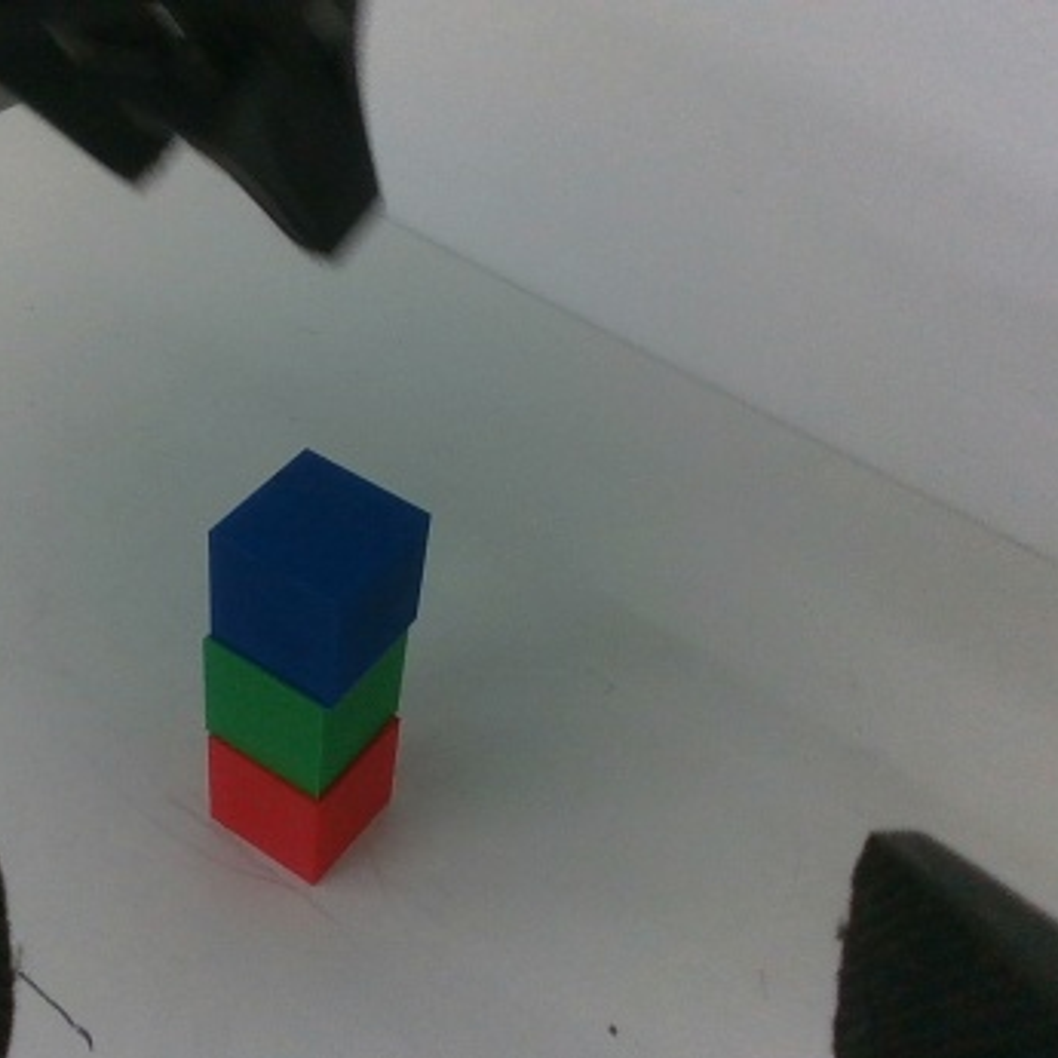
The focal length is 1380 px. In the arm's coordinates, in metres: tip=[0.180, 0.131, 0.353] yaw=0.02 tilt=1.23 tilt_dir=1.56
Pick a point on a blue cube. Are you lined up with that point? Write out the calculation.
Blue cube: pixel (320, 541)
Spot straight below the gripper: below the image
Offset right in the image ≈ -0.005 m
Offset up in the image ≈ 0.261 m
Image right, in the arm's axes = (cos(yaw), sin(yaw)) = (cos(0.02), sin(0.02)) = (1.000, 0.020)
Image up, in the arm's axes = (-sin(yaw), cos(yaw)) = (-0.020, 1.000)
Move = offset right · image right + offset up · image up = -0.005 · (1.000, 0.020) + 0.261 · (-0.020, 1.000) = (-0.010, 0.261) m
Target = tip + move = (0.180, 0.131) + (-0.010, 0.261) = (0.170, 0.392) m
Length of the move = √((-0.010)² + 0.261²) = 0.261 m
Lined up (within 0.02 m)? 0.261 ≥ 0.02, so no
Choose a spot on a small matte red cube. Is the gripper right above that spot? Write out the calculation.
Small matte red cube: pixel (302, 829)
Spot straight below the gripper: below the image
Offset right in the image ≈ -0.005 m
Offset up in the image ≈ 0.245 m
Image right, in the arm's axes = (cos(yaw), sin(yaw)) = (cos(0.02), sin(0.02)) = (1.000, 0.020)
Image up, in the arm's axes = (-sin(yaw), cos(yaw)) = (-0.020, 1.000)
Move = offset right · image right + offset up · image up = -0.005 · (1.000, 0.020) + 0.245 · (-0.020, 1.000) = (-0.010, 0.245) m
Target = tip + move = (0.180, 0.131) + (-0.010, 0.245) = (0.170, 0.376) m
Length of the move = √((-0.010)² + 0.245²) = 0.245 m
Lined up (within 0.02 m)? 0.245 ≥ 0.02, so no
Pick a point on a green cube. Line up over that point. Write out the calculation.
Green cube: pixel (302, 737)
Spot straight below the gripper: below the image
Offset right in the image ≈ -0.007 m
Offset up in the image ≈ 0.245 m
Image right, in the arm's axes = (cos(yaw), sin(yaw)) = (cos(0.02), sin(0.02)) = (1.000, 0.020)
Image up, in the arm's axes = (-sin(yaw), cos(yaw)) = (-0.020, 1.000)
Move = offset right · image right + offset up · image up = -0.007 · (1.000, 0.020) + 0.245 · (-0.020, 1.000) = (-0.012, 0.245) m
Target = tip + move = (0.180, 0.131) + (-0.012, 0.245) = (0.168, 0.376) m
Length of the move = √((-0.012)² + 0.245²) = 0.245 m
Already lined up (within 0.02 m)? 0.245 ≥ 0.02, so no
